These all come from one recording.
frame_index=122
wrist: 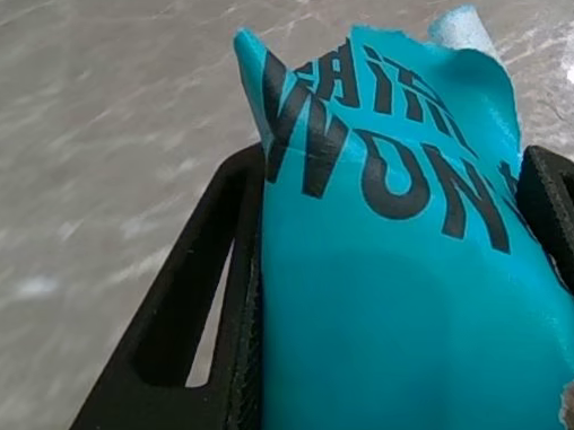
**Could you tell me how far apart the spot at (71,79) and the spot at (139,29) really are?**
Around 0.038 m.

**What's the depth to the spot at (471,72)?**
Roughly 0.128 m.

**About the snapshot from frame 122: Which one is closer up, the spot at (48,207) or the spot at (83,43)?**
Looks like the spot at (48,207).

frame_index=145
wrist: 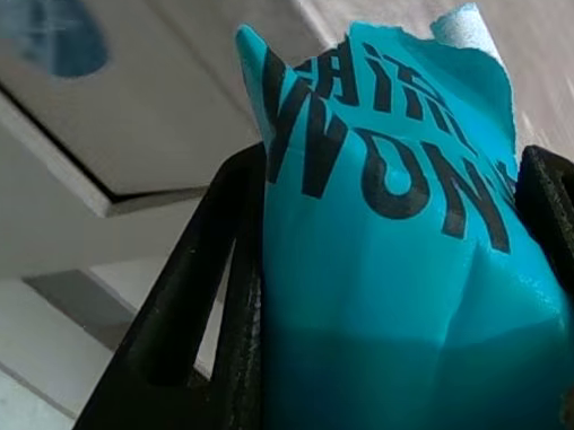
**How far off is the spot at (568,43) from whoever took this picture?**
I'd estimate 0.514 m.

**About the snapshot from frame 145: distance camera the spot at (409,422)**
Somewhere near 0.075 m.

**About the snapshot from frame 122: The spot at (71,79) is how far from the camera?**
It's about 0.311 m away.

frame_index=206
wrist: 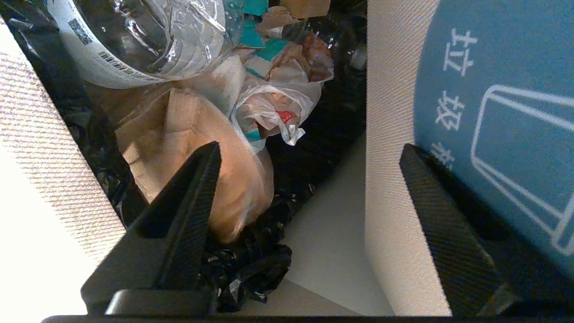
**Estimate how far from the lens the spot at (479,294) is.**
Looks like 0.075 m.

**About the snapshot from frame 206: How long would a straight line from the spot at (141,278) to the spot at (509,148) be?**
Just about 0.099 m.

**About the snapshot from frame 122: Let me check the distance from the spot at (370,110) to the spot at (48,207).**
The distance is about 0.192 m.

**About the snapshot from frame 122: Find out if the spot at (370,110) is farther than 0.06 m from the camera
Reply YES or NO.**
YES

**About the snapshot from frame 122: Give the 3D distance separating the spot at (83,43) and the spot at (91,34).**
~0.006 m

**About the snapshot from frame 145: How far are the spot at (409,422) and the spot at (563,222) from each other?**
Roughly 0.031 m.

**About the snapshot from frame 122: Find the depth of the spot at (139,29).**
0.325 m.

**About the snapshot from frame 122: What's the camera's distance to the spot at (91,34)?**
0.326 m or so.

